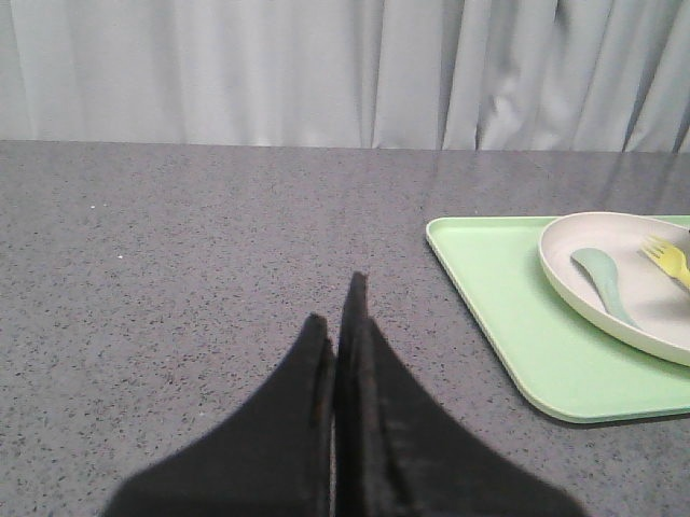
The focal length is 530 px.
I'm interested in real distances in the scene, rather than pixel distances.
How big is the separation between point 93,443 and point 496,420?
0.245 metres

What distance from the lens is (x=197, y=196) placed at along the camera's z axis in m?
0.582

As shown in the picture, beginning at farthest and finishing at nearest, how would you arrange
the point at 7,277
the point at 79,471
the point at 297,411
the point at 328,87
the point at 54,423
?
the point at 328,87 > the point at 7,277 > the point at 54,423 > the point at 79,471 > the point at 297,411

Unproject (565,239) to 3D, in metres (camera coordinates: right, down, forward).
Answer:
(0.219, 0.005, 0.530)

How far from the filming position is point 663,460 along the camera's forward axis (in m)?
0.329

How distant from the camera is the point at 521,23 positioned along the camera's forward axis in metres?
0.720

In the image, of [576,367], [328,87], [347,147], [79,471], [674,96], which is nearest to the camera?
[79,471]

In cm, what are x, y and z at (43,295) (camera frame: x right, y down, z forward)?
(-23.4, 4.7, 41.3)

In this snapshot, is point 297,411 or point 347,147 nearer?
point 297,411

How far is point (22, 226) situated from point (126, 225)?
0.298ft

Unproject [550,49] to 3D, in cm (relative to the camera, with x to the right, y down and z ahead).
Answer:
(28.8, -26.1, 75.0)

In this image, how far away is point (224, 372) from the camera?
360 millimetres

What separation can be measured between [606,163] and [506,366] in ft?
1.793

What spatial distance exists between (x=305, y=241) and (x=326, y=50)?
29.7 centimetres

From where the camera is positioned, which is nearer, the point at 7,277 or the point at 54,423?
the point at 54,423

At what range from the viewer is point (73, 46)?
2.044ft

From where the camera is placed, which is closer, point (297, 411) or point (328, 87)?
point (297, 411)

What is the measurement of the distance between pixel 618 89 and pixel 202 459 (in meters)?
0.889

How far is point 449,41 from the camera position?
71.0 centimetres

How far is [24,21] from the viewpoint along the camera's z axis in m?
0.598

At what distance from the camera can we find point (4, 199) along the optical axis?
0.537 metres

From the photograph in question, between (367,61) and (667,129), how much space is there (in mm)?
511

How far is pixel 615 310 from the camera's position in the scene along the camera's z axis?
0.450 m
